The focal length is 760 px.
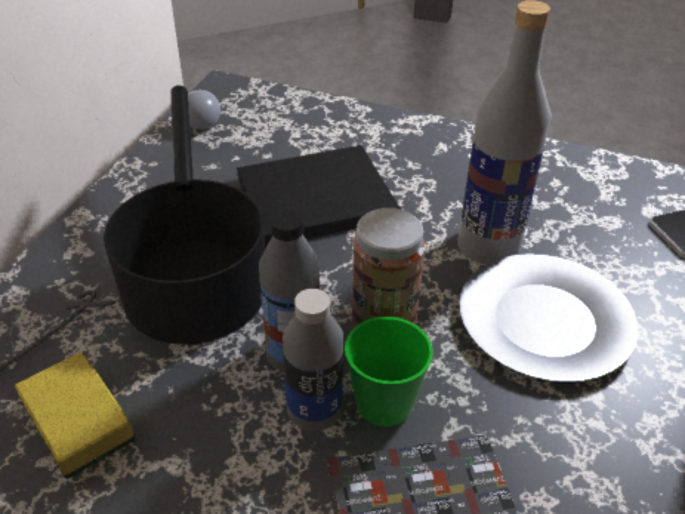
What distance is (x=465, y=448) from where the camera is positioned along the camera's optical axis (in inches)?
27.57

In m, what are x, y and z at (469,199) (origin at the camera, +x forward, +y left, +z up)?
(0.865, -0.144, 0.066)

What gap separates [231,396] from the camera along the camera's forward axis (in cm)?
75.6

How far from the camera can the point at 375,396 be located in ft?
2.269

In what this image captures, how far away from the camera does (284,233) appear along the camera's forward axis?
0.669m

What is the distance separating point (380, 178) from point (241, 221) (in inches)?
8.40

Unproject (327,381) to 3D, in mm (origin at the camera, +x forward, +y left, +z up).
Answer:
(682, 13, -112)

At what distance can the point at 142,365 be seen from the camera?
783 millimetres

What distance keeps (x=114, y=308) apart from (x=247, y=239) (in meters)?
0.171

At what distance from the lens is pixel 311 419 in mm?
716

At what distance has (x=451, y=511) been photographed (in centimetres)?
65.3

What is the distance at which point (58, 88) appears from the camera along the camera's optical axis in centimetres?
100.0

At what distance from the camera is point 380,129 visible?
111.5cm

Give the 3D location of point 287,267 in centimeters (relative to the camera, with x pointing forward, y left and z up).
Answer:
(68.8, 5.0, -0.9)
